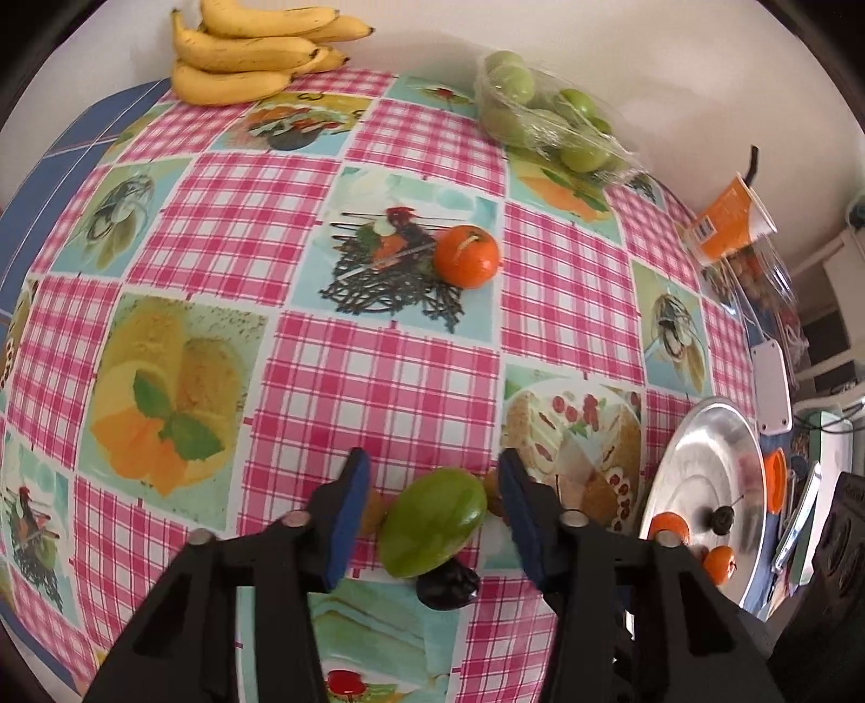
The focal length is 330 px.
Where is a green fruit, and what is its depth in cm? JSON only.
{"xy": [437, 514], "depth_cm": 12.2}
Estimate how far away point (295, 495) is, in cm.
13.9
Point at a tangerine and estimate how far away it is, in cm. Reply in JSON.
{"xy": [466, 259], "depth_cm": 16.5}
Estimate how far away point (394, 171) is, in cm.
20.4
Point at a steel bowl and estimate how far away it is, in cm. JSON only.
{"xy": [710, 457], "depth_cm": 20.8}
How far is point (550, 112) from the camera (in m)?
0.221
